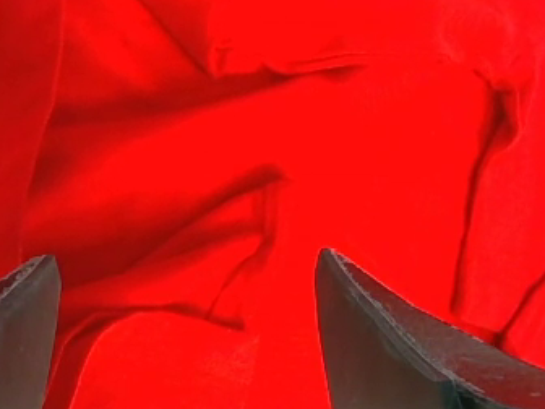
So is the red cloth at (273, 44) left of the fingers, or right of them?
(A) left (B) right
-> (B) right
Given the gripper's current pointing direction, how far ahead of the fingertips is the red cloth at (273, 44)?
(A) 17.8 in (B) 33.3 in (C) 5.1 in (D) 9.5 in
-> (C) 5.1 in
